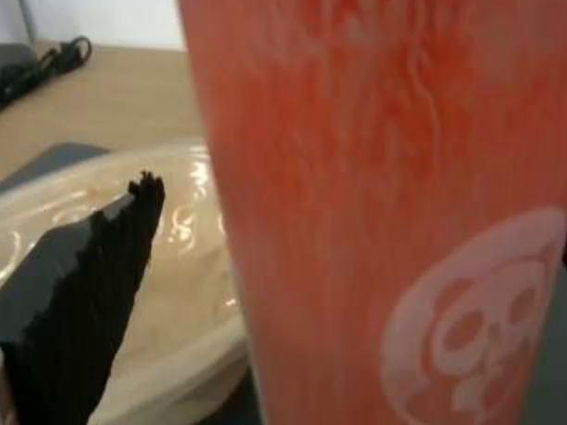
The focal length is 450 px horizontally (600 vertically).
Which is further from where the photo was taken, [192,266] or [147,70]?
[147,70]

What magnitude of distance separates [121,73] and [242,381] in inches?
17.46

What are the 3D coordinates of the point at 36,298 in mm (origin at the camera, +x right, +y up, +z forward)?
(-44, -12, 84)

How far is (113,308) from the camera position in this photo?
10.4cm

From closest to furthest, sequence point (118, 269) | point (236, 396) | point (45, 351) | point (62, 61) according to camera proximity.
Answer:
point (45, 351) < point (118, 269) < point (236, 396) < point (62, 61)

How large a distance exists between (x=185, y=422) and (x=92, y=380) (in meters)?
0.130

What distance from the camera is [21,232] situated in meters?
0.250

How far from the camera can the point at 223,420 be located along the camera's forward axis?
0.232 meters

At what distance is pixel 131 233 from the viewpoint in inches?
4.46

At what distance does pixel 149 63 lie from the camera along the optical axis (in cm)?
61.3

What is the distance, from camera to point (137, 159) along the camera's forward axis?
0.271 meters

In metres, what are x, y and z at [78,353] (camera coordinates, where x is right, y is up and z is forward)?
(-0.039, -0.020, 0.090)

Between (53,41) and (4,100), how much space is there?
0.219m

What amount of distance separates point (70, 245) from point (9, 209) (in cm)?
18.9

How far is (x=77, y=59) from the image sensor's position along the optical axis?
0.627 metres

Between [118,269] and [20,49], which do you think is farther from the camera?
[20,49]

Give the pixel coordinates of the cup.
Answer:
[405, 233]

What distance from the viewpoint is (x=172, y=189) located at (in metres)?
0.267
